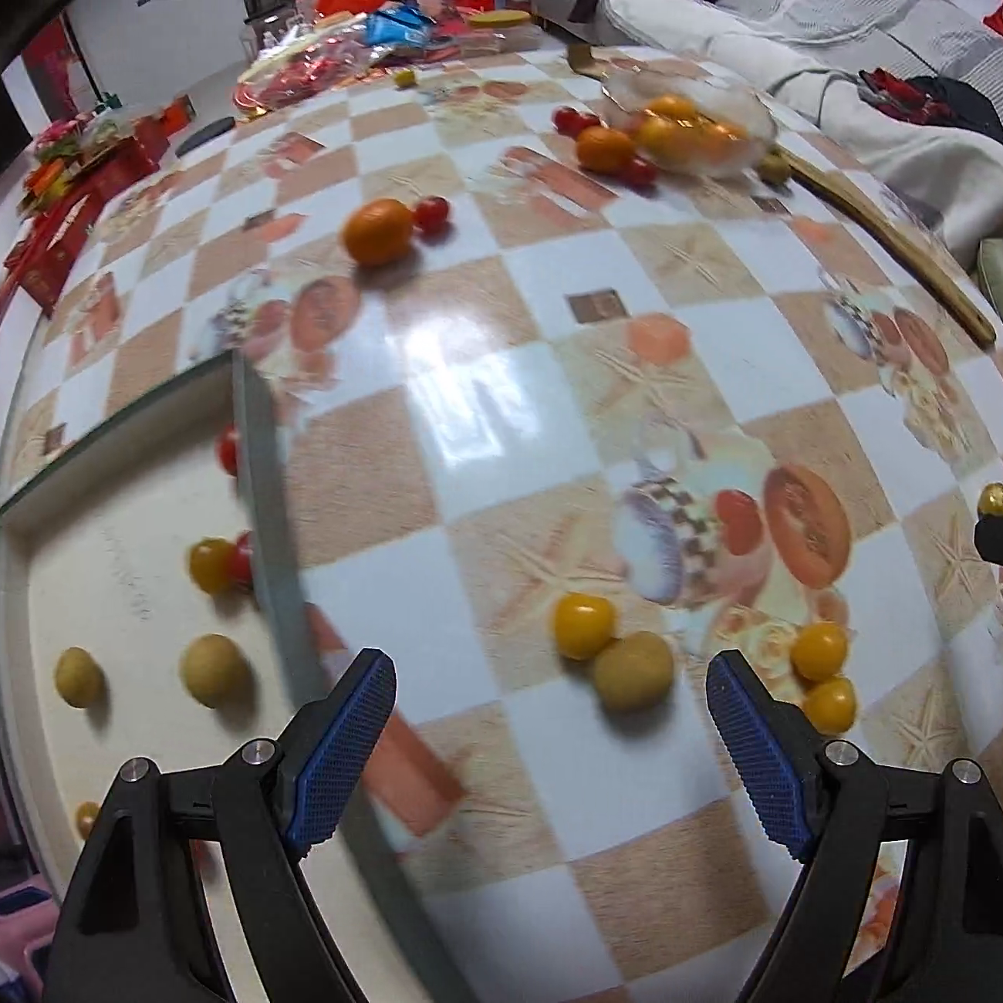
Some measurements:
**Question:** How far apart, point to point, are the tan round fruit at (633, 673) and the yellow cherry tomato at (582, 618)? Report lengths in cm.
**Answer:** Around 2 cm.

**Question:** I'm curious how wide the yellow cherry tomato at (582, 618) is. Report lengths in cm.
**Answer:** Around 2 cm.

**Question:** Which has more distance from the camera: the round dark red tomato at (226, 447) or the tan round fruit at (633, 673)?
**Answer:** The round dark red tomato.

